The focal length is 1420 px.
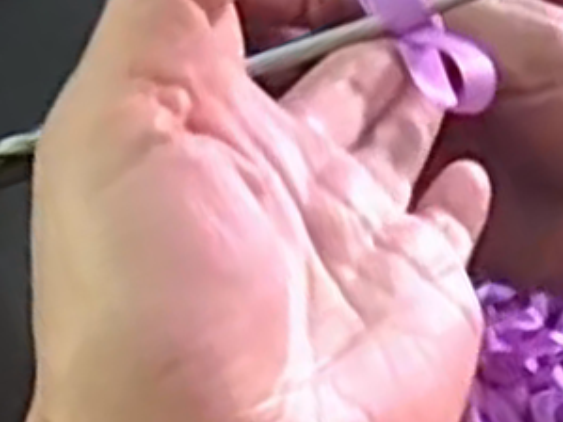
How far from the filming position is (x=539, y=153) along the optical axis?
37.7 cm

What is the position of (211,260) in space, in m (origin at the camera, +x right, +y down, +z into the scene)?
(-0.011, 0.008, 0.218)

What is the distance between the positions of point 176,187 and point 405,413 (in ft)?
0.184

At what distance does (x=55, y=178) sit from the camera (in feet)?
0.738

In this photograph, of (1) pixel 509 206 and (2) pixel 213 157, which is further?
(1) pixel 509 206

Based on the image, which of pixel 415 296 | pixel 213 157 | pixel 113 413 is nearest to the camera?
pixel 113 413

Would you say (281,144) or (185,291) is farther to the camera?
(281,144)

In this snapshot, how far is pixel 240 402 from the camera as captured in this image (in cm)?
21.3

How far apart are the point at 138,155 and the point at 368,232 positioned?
5.7cm

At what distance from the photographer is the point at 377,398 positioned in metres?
0.237

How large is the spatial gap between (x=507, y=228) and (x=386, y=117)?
3.24 inches

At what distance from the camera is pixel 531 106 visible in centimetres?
37.1

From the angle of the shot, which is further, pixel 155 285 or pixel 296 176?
pixel 296 176

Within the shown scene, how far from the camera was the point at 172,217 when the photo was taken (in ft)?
0.714

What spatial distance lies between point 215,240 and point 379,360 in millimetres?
40

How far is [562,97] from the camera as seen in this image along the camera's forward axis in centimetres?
37.0

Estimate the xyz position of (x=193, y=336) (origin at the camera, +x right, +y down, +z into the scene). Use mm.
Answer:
(-13, 19, 211)

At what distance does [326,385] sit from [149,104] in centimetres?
5.4

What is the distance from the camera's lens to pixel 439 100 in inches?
12.78

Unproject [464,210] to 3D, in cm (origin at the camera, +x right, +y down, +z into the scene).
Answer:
(3.9, 0.0, 31.3)

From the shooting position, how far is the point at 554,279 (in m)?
0.390

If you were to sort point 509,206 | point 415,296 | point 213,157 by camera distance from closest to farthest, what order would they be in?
point 213,157, point 415,296, point 509,206
